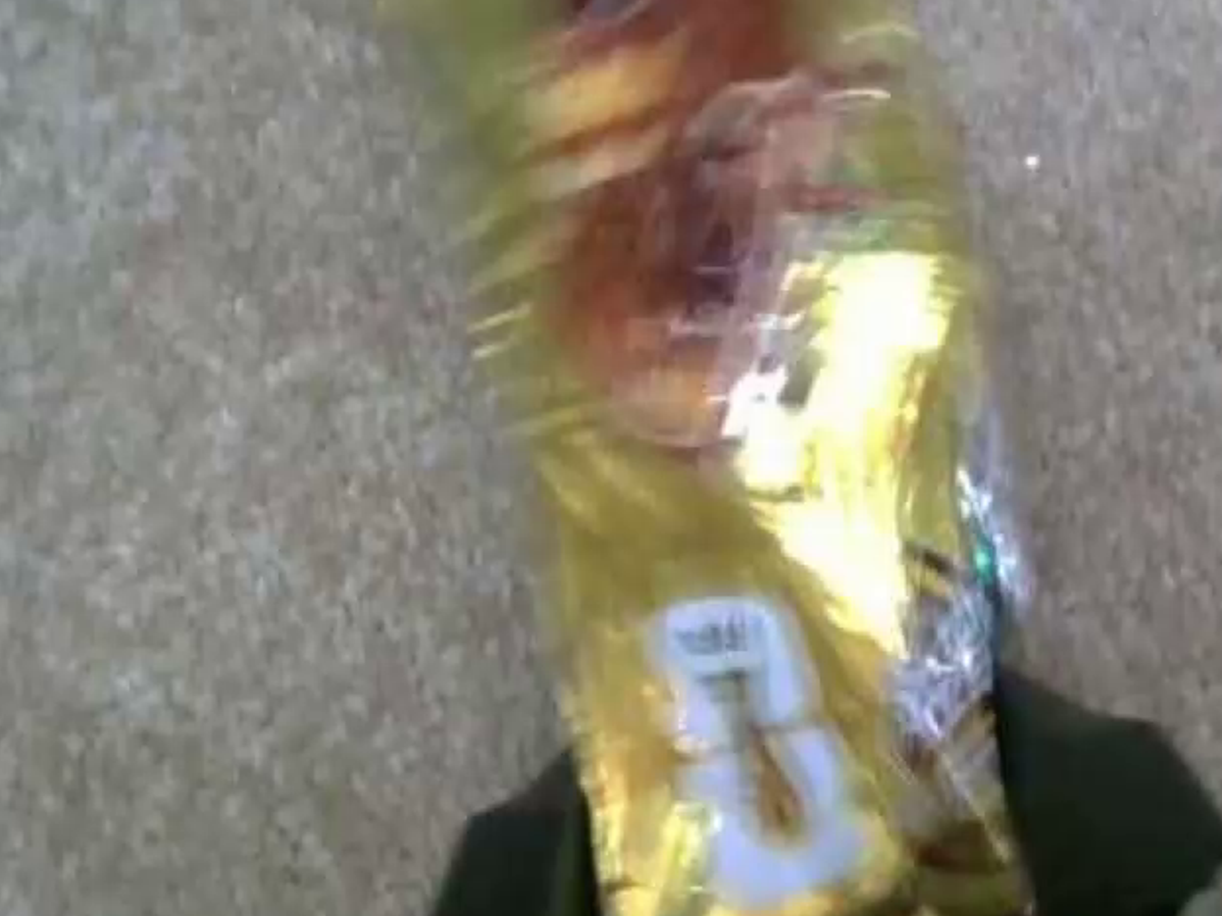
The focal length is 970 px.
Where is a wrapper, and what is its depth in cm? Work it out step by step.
Position in the image: (750, 554)
Endpoints: (546, 527), (992, 439)
Apparent span = sqrt((992 - 546)^2 + (527 - 439)^2) = 455 px
Actual span: about 4.9 cm
Depth = focal length * actual span / apparent span = 970 * 4.9 / 455 = 10.4 cm
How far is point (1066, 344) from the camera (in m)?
0.137
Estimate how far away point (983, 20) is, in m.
0.152
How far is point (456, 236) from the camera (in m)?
0.147
